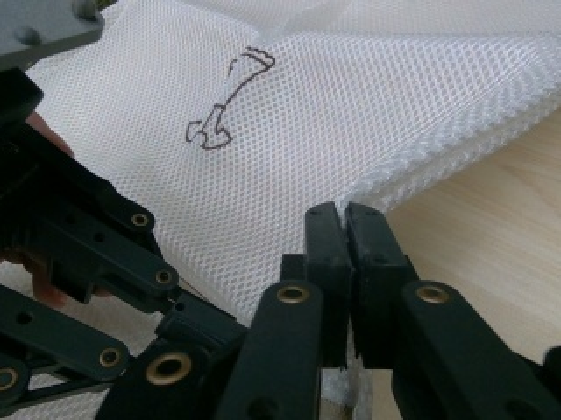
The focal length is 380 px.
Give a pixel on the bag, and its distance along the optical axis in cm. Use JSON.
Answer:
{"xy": [358, 114], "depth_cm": 20.9}

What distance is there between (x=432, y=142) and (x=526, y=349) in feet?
0.328

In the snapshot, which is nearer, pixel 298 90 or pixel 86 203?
pixel 86 203

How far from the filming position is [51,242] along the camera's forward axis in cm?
12.7

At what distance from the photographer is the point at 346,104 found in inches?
8.41

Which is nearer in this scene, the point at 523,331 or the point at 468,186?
the point at 523,331

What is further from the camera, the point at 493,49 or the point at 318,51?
the point at 318,51

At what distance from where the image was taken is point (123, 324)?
0.640ft

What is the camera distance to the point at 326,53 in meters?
0.225

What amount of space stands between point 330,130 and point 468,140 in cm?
9.3

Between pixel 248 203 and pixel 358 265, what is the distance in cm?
13.6

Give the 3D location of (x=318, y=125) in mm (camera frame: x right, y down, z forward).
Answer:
(22, -49, 217)

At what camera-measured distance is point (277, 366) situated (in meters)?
0.053

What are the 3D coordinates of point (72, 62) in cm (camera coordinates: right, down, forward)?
(-17.4, -12.5, 33.3)

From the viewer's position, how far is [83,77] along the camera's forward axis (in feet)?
1.046

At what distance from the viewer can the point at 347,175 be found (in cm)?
19.6

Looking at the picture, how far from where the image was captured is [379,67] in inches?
8.22

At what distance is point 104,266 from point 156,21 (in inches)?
10.78
